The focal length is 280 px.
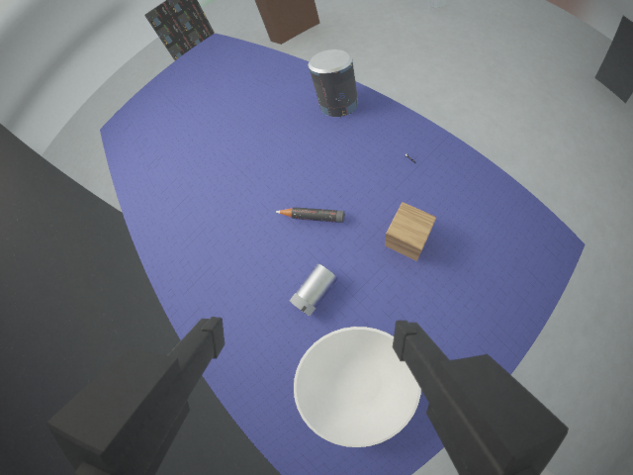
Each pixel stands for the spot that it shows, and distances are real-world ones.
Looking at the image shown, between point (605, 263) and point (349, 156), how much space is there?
1.380m

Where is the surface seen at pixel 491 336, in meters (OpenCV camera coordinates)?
(0.227, 0.129, 0.292)

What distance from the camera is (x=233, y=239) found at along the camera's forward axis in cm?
42.3

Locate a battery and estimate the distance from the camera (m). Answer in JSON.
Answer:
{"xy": [314, 289], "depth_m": 0.335}

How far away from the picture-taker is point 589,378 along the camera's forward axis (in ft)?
2.086

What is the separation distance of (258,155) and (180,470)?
0.625 metres

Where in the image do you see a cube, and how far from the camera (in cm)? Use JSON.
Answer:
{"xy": [409, 231], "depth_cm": 32.0}

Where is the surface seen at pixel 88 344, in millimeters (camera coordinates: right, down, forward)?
(-474, 223, 404)

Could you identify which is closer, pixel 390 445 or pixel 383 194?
pixel 390 445

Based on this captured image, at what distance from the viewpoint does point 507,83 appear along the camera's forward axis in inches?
49.57

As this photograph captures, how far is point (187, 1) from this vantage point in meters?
1.050

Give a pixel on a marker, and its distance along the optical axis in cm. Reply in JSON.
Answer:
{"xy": [315, 214], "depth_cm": 39.1}

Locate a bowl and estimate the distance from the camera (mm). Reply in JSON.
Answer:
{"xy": [355, 388], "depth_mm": 304}

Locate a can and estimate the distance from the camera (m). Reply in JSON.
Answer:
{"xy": [334, 82], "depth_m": 0.397}

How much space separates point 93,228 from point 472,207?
105.9cm

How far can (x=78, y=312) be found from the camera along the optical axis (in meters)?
0.438

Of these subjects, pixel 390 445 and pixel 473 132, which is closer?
pixel 390 445

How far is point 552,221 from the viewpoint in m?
0.322

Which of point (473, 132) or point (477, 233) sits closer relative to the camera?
point (477, 233)

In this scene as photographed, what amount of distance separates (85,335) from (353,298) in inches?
21.89

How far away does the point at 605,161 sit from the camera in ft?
3.062

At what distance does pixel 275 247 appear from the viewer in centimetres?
40.3
